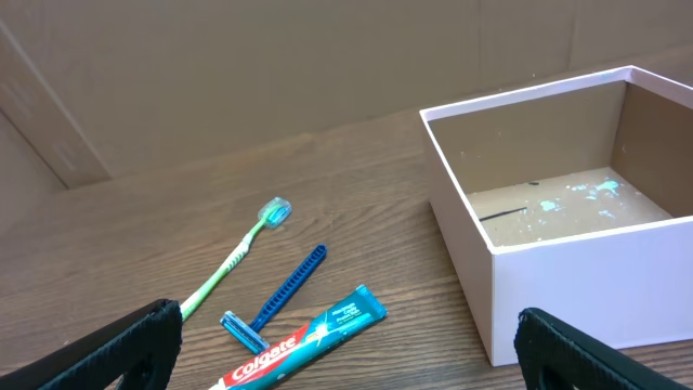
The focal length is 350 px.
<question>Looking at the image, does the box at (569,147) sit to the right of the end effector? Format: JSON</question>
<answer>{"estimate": true}</answer>
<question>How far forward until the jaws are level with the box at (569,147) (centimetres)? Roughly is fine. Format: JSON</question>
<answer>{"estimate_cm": 26}</answer>
